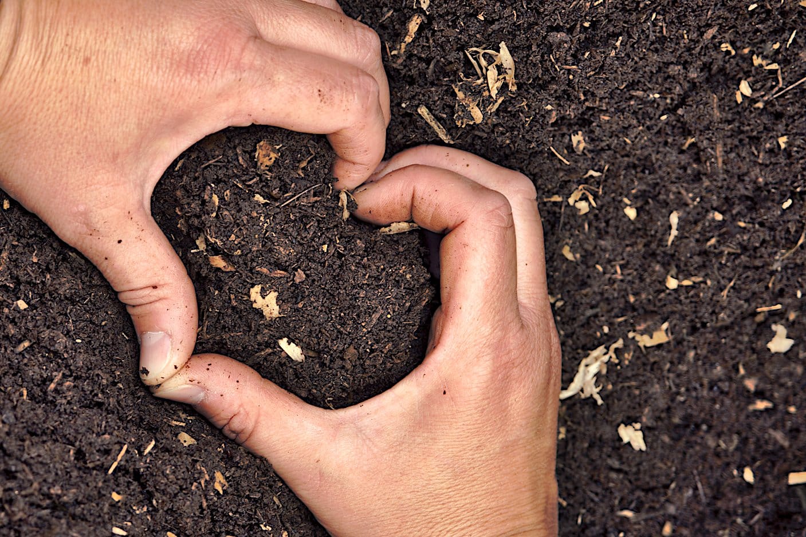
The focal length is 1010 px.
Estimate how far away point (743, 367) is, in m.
0.359
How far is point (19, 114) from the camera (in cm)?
25.4
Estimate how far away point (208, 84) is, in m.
0.265
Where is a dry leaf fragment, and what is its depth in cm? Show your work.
Location: (591, 372)
Edge pixels: (561, 400), (619, 339)
Span in pixels = sqrt((619 - 561)**2 + (400 - 339)**2) = 84 px
Actual span ~ 3.0 cm
Distance = focal length * actual span / span in pixels = 1010 * 3.0 / 84 = 36.1 cm
